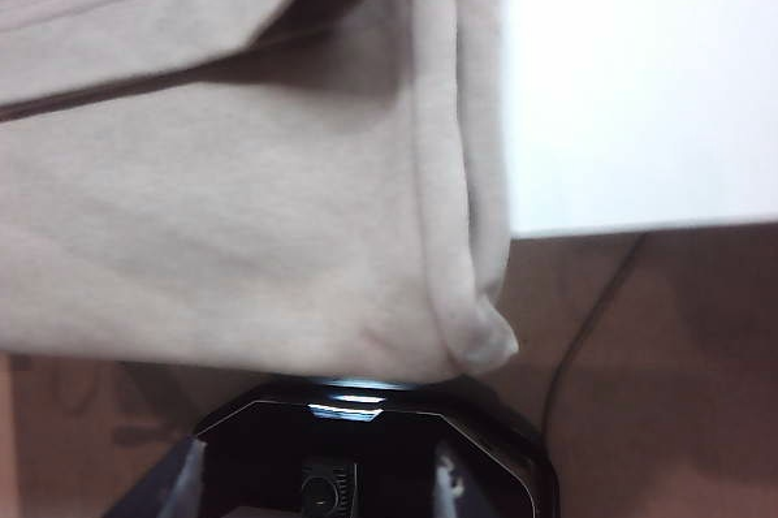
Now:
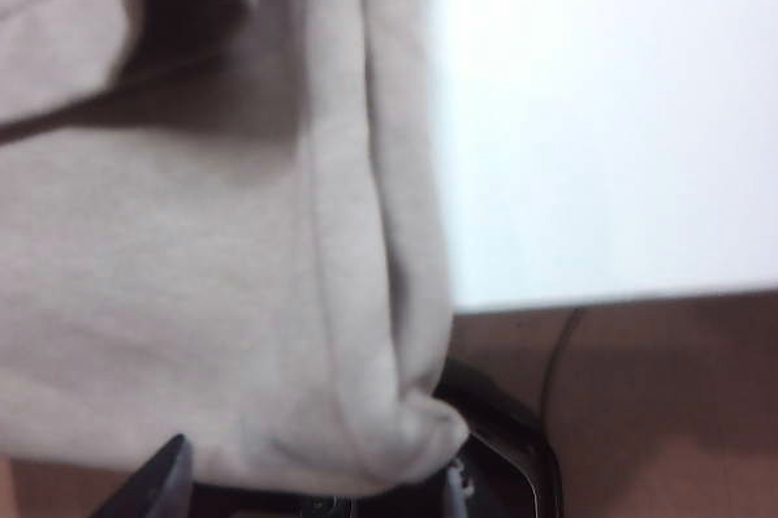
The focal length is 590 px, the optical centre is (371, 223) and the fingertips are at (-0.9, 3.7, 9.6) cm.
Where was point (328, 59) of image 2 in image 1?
[430, 30]
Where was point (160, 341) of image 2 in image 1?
[264, 255]
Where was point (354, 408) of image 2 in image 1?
[442, 291]
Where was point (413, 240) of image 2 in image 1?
[483, 175]
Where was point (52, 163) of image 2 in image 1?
[182, 110]
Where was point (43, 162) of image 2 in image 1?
[174, 109]
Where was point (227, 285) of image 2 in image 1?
[326, 209]
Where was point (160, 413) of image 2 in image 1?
[258, 315]
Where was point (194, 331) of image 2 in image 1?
[294, 246]
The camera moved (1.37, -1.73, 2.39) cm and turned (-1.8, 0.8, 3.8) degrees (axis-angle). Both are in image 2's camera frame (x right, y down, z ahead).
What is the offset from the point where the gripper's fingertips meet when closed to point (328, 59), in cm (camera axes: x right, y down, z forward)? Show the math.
In image 1: (430, 30)
Lens distortion: small
Corrected for the turn = (430, 30) rotated by (1.8, -0.8, -3.8) degrees = (409, 6)
Parallax in x = 409 - 328 = 81 px
Pixels from centre = 409 - 371 = 38 px
Depth = (focal length * move right - pixels from centre * move ahead) / parallax = (590 * 1.37 - 38 * 2.39) / 81 = (808.3 - 90.82) / 81 = 717.48 / 81 = 8.9 cm
Right of the camera = (x - centre x) * depth / focal length = (328 - 371) * 8.9 / 590 = -0.6 cm
Down from the camera = (y - centre y) * depth / focal length = (59 - 223) * 8.9 / 590 = -2.5 cm
From the fingertips = (right, down, depth) - fingertips = (-0.6, -2.5, 8.9) - (-0.9, 3.7, 9.6) = (0.3, -6.2, -0.7) cm
Between the fingers? no
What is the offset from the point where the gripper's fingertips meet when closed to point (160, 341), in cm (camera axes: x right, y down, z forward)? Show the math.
In image 1: (264, 255)
Lens distortion: small
Corrected for the turn = (264, 255) rotated by (1.8, -0.8, -3.8) degrees = (257, 244)
Parallax in x = 257 - 160 = 97 px
Pixels from centre = 257 - 371 = -114 px
Depth = (focal length * move right - pixels from centre * move ahead) / parallax = (590 * 1.37 - (-114) * 2.39) / 97 = (808.3 - (-272.46)) / 97 = 1080.76 / 97 = 11.1 cm
Right of the camera = (x - centre x) * depth / focal length = (160 - 371) * 11.1 / 590 = -4.0 cm
Down from the camera = (y - centre y) * depth / focal length = (341 - 223) * 11.1 / 590 = 2.2 cm
From the fingertips = (right, down, depth) - fingertips = (-4.0, 2.2, 11.1) - (-0.9, 3.7, 9.6) = (-3.1, -1.5, 1.5) cm
Between the fingers? no
